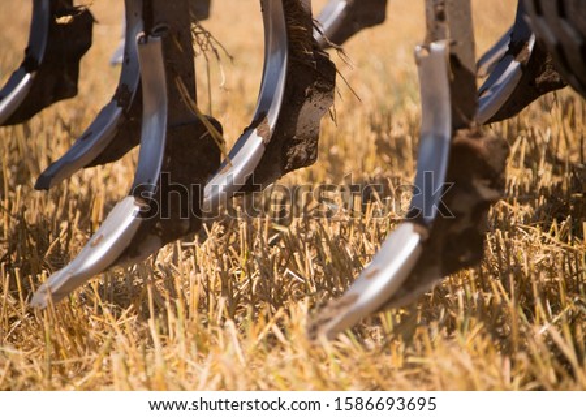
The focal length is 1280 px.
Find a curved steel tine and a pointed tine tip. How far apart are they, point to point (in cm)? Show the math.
Curved steel tine: at (422, 203), depth ~ 182.1 cm
Pointed tine tip: at (94, 254), depth ~ 190.7 cm
Gap in the image plane ~ 48.4 cm
Depth gap = 190.7 - 182.1 = 8.6 cm
Total distance = sqrt(gap in the image plane**2 + depth gap**2) = sqrt(48.4**2 + 8.6**2) = 49.2 cm
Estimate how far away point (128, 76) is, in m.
2.255
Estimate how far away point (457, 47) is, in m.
1.820
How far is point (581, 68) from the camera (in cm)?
174.4
